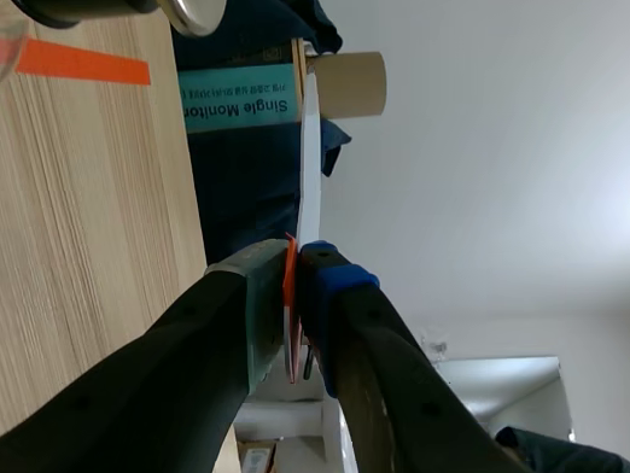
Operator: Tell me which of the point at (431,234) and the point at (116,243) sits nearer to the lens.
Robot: The point at (116,243)
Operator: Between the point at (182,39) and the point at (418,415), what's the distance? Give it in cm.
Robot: Around 51.5 centimetres
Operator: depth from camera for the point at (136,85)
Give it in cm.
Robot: Around 39.1 centimetres
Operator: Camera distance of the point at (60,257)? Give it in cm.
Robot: Around 29.0 centimetres
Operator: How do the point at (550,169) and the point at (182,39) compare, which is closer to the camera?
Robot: The point at (182,39)
